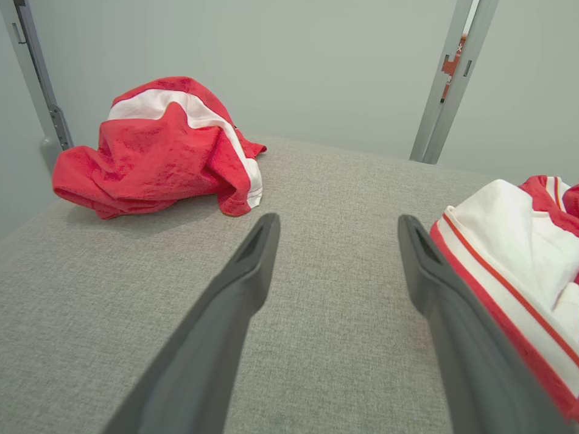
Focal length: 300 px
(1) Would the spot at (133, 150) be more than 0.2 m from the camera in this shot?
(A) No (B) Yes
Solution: B
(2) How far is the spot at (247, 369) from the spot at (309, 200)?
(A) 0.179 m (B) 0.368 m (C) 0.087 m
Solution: A
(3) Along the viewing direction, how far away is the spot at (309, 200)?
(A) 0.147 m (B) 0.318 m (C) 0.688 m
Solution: B
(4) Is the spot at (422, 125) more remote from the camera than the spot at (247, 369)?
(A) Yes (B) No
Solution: A
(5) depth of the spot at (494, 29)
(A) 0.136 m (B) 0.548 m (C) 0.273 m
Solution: B
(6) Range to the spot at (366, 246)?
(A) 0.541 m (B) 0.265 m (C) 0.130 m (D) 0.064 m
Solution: B
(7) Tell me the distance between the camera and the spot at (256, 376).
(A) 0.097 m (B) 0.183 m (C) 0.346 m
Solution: B
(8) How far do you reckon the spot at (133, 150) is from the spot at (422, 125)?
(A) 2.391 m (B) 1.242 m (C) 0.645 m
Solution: C
